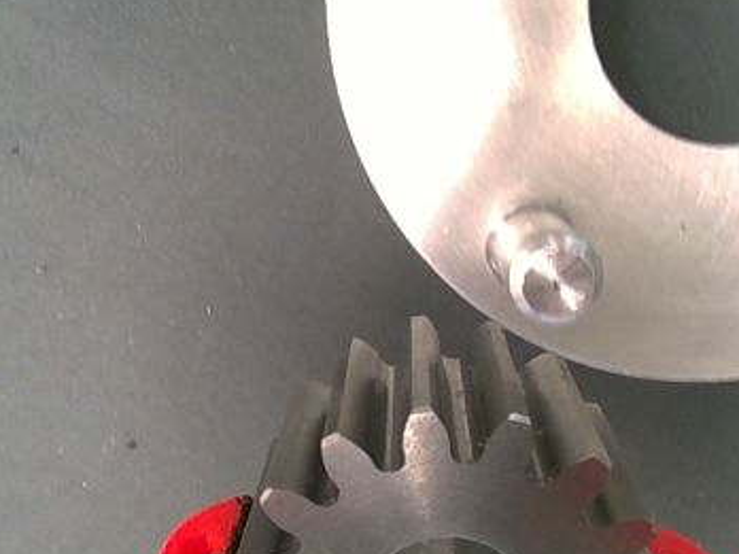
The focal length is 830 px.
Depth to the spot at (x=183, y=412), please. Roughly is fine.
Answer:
approx. 17 centimeters
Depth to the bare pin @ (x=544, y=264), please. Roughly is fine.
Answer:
approx. 14 centimeters
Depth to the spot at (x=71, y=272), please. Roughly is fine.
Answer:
approx. 16 centimeters
